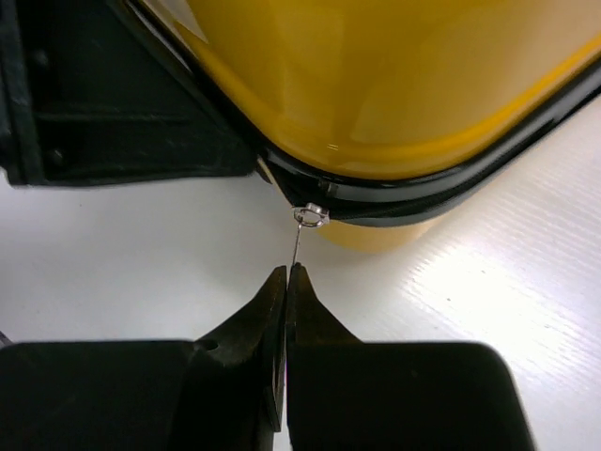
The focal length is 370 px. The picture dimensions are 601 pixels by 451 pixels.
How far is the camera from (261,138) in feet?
0.472

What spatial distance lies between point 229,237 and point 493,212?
0.190 meters

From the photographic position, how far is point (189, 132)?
0.463 ft

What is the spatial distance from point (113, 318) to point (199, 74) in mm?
205

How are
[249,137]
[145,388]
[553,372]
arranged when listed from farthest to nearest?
[553,372]
[249,137]
[145,388]

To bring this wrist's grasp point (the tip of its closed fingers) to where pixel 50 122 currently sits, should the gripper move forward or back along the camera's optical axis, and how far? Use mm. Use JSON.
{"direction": "back", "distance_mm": 34}

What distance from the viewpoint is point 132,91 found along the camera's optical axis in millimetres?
126

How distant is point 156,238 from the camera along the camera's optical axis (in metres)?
0.282

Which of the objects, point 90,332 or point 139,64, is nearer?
point 139,64

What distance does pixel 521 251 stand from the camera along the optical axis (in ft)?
0.820

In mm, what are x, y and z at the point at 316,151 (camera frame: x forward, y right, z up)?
(134, 5, 28)

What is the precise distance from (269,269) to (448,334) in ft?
0.418

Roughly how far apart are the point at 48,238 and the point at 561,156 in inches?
15.56

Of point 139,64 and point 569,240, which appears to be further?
point 569,240

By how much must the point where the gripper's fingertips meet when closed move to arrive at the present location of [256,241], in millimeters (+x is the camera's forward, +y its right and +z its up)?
(123, -28, 10)

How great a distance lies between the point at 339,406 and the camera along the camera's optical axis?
30mm

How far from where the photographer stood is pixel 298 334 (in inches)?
3.22

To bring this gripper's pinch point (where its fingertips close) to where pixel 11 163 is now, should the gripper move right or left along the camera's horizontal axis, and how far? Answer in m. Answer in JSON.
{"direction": "left", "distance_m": 0.085}

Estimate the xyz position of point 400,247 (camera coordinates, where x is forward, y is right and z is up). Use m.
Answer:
(0.258, 0.068, -0.013)

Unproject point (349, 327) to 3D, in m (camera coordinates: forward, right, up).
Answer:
(0.247, 0.032, -0.066)

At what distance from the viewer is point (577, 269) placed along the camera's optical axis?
243 mm

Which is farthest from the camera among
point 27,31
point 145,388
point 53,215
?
point 53,215

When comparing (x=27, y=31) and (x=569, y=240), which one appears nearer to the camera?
(x=27, y=31)

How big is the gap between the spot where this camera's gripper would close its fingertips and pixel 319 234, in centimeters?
12.0

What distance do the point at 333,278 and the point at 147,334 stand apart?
0.447 ft

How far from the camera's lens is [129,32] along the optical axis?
11.9 cm

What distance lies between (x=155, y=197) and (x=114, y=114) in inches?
6.92
